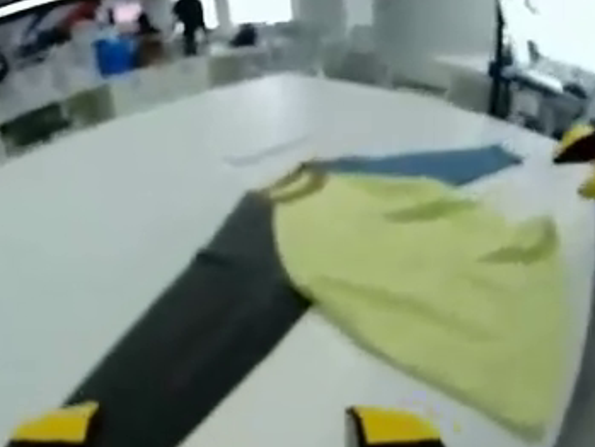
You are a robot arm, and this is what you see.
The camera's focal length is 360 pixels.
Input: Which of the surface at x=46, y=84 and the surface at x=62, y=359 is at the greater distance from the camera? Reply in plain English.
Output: Between the surface at x=46, y=84 and the surface at x=62, y=359, the one lying at greater depth is the surface at x=46, y=84.
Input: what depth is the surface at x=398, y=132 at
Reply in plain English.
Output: The distance between the camera and the surface at x=398, y=132 comes out to 75.6 cm.
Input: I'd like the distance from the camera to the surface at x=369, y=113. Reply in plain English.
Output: From the lens, the surface at x=369, y=113 is about 87.5 cm away.
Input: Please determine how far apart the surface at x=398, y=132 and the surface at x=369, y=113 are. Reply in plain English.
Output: Taking depth into account, the surface at x=398, y=132 and the surface at x=369, y=113 are 14.6 cm apart.
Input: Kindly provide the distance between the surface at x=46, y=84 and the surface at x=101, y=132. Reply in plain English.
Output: The 3D distance between the surface at x=46, y=84 and the surface at x=101, y=132 comes to 150.4 cm.
